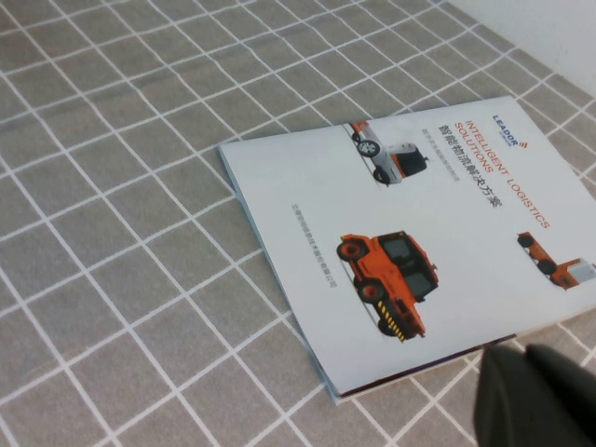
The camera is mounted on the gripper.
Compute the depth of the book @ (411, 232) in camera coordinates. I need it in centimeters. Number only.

41.9

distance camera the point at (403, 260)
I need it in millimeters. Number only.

402

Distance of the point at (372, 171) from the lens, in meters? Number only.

0.449

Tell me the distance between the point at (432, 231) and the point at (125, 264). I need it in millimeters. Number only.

221

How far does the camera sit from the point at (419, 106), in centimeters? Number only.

51.6

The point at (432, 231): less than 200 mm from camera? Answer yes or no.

no

